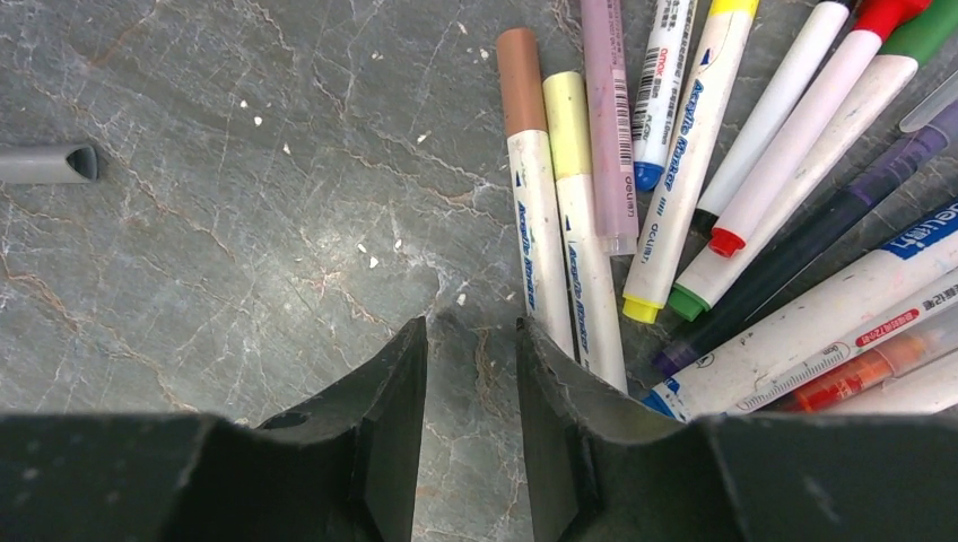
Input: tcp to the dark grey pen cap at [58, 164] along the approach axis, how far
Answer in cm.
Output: 4.7 cm
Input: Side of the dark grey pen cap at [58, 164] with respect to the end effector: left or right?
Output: Left
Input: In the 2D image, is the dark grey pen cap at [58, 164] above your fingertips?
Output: Yes
